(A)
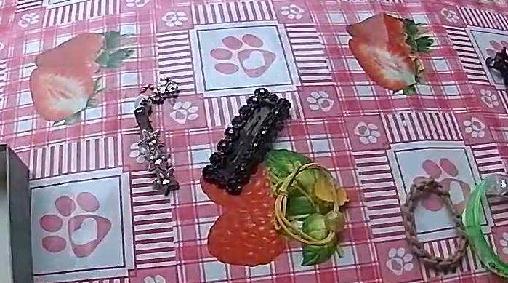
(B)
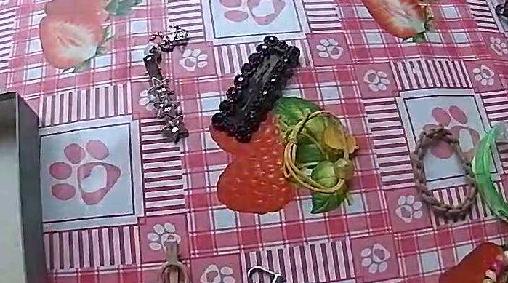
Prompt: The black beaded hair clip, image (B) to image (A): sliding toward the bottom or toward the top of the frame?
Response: toward the bottom

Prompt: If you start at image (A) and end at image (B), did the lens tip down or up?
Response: down

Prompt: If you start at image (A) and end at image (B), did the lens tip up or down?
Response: down

